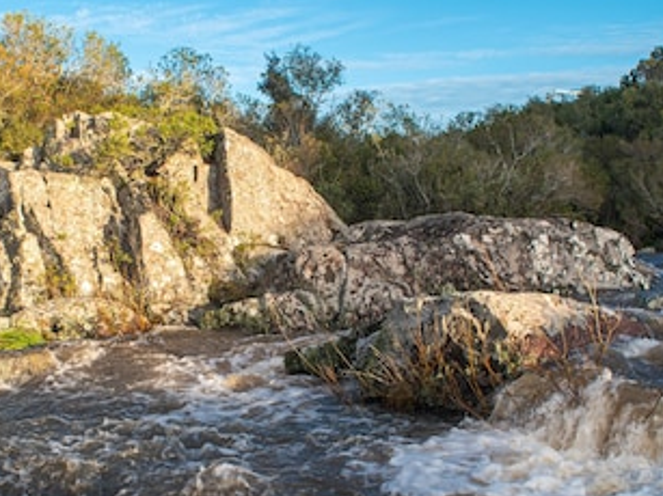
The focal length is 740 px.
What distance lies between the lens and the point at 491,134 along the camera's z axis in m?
37.8

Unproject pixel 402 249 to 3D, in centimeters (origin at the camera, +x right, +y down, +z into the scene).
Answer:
(140, 5, 1524)

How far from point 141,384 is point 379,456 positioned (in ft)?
13.0

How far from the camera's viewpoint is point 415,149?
28699 mm

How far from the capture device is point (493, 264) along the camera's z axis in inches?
608

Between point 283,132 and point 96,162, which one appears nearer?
point 96,162

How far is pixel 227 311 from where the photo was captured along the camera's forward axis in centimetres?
1367

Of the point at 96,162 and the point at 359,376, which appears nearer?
the point at 359,376

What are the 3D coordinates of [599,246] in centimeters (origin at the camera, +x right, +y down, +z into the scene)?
(569, 2, 1666)

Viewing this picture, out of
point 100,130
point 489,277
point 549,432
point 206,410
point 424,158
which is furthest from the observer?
point 424,158

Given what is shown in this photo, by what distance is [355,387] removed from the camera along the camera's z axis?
8973mm

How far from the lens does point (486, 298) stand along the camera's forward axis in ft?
28.7

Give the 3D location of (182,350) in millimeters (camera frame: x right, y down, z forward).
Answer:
(-2380, 1632, 11505)

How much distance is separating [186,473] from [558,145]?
3512cm

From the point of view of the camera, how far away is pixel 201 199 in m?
16.8

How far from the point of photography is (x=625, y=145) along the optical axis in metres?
46.2

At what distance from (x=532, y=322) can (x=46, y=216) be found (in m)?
10.3

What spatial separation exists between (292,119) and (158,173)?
1598 cm

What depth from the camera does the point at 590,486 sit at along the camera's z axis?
5734mm

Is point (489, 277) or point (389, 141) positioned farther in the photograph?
point (389, 141)

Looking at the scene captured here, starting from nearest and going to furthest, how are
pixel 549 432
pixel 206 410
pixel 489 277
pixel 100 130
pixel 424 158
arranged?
1. pixel 549 432
2. pixel 206 410
3. pixel 489 277
4. pixel 100 130
5. pixel 424 158

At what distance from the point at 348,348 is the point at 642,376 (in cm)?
357

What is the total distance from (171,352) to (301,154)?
15627 millimetres
